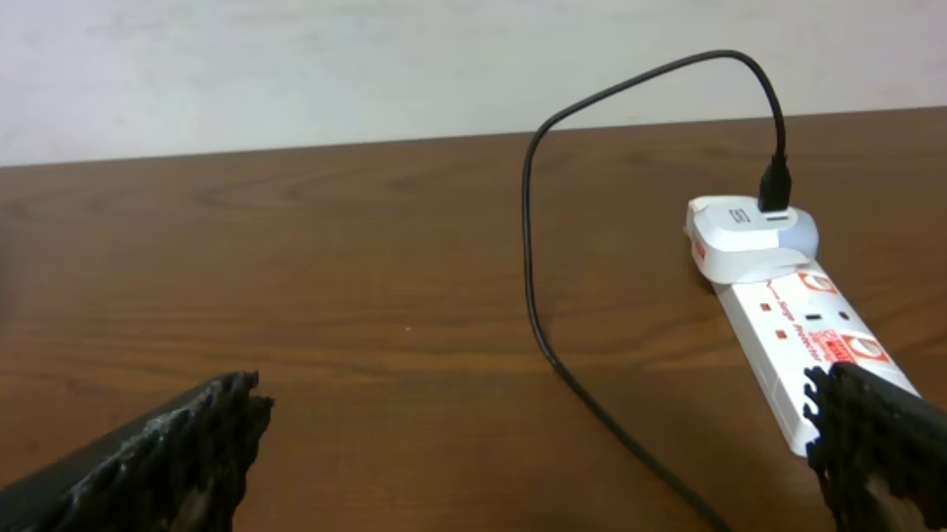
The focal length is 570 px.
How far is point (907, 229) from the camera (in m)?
0.40
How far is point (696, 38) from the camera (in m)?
0.58
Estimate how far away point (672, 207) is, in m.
0.46
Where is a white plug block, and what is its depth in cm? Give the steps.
Position in the image: (800, 330)
Endpoints: (754, 373), (858, 317)
Size in the image = sqrt((858 - 754)^2 + (373 - 317)^2) = 118 px
Real size: about 6.1 cm
Depth = focal length * real size / size in the image = 570 * 6.1 / 118 = 29.5 cm
